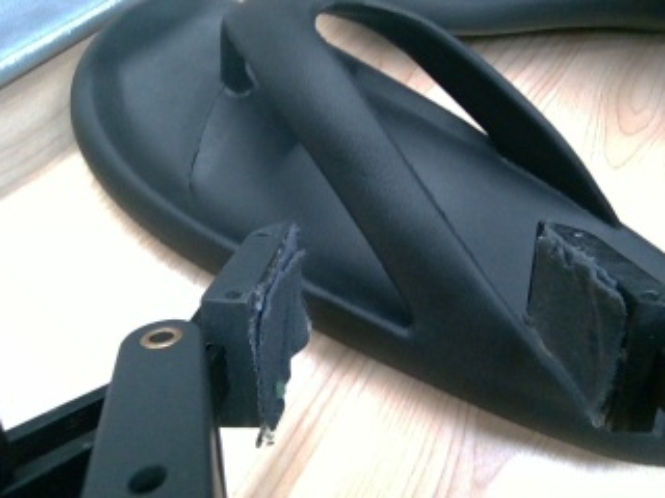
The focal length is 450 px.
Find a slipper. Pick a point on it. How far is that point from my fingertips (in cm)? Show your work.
Where the fingertips would meet: at (413, 274), depth ≈ 11.2 cm
Slipper: at (244, 131), depth ≈ 17.3 cm
Forward = object depth - fingertip depth = 17.3 - 11.2 = 6.1 cm
Right of the fingertips ≈ -5.9 cm
Down from the fingertips ≈ -5.2 cm
Total distance = √(forward² + right² + down²) = √(6.1² + (-5.9)² + (-5.2)²) = 10.0 cm
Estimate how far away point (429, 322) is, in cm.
13.8
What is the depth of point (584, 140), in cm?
23.8
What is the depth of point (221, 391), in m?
0.07
